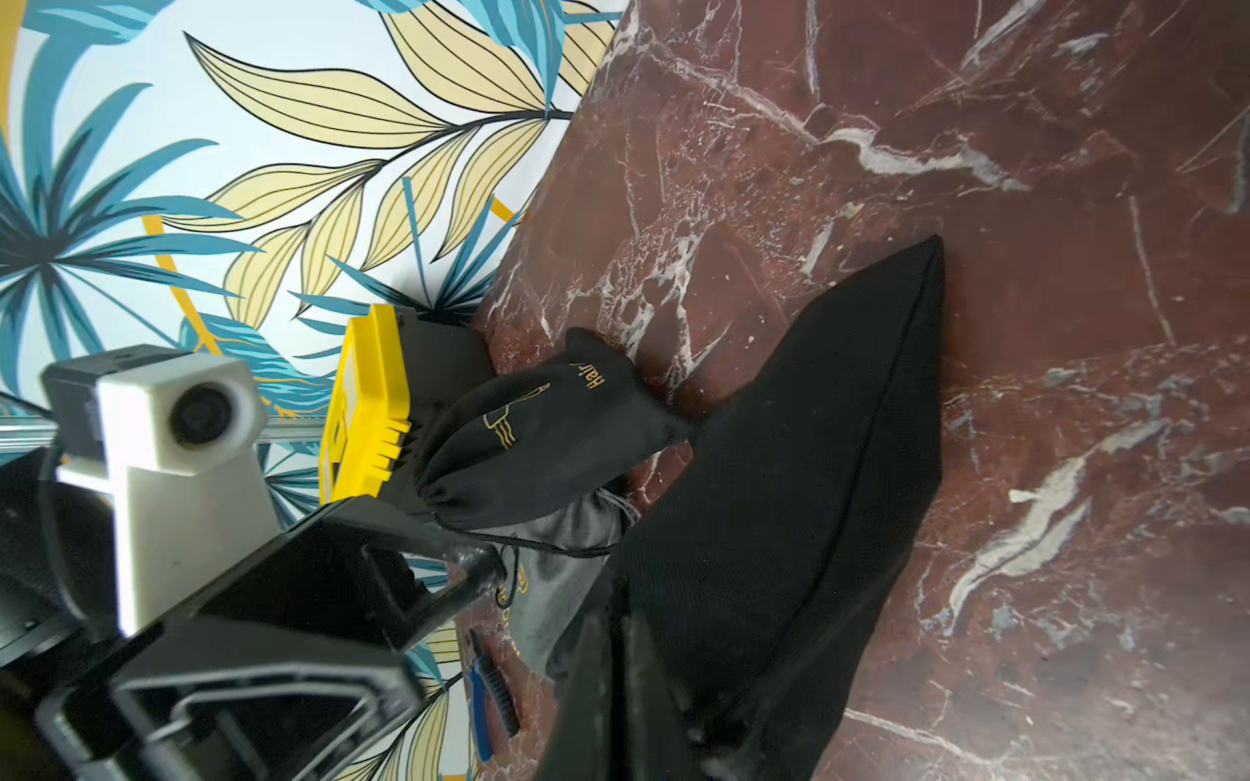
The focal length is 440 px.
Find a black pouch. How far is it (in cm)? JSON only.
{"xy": [544, 432], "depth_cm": 33.2}
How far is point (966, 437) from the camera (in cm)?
22.5
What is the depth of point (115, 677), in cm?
12.2
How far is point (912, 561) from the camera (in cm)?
24.0
